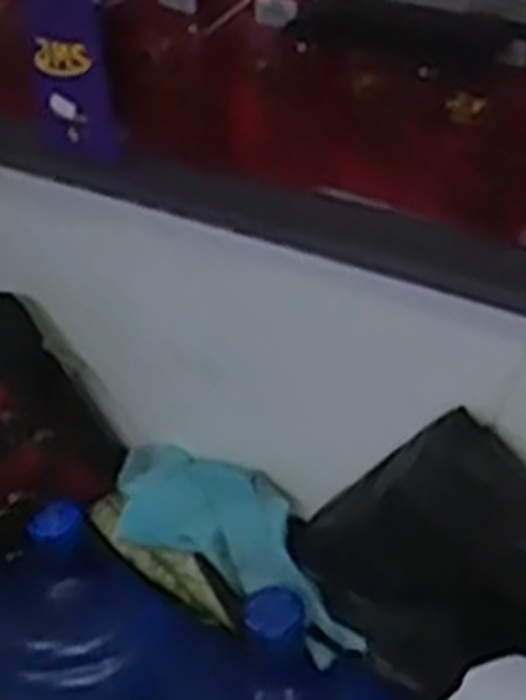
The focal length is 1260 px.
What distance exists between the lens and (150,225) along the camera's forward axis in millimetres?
1242

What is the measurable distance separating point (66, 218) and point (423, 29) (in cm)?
52.6

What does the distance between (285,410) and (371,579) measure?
19.8 centimetres

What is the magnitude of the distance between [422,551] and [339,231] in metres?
0.295

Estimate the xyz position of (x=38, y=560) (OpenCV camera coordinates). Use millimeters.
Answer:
(-236, 220, 1342)

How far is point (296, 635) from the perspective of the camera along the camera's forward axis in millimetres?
1242

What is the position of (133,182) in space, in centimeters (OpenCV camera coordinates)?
(-12.0, -15.6, 115.7)

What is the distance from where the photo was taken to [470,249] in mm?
994

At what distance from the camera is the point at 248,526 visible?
1264mm

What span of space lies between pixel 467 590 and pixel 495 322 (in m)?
0.237

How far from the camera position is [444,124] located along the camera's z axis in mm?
934

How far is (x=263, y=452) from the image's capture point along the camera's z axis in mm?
1359

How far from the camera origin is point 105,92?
1061 mm

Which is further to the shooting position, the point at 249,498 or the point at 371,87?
the point at 249,498

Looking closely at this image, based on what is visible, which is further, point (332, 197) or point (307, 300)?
point (307, 300)

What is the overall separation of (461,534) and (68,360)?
0.542 metres

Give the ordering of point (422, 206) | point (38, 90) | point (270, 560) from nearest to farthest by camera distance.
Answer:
point (422, 206) → point (38, 90) → point (270, 560)

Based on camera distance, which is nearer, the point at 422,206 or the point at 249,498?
the point at 422,206

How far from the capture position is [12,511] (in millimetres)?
1334

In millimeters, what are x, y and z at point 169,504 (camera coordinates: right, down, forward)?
(-97, 158, 1318)

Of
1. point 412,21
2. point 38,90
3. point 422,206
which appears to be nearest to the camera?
point 412,21

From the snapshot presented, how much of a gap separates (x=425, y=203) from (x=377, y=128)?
72 mm

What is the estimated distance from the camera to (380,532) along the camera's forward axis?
117.1 centimetres
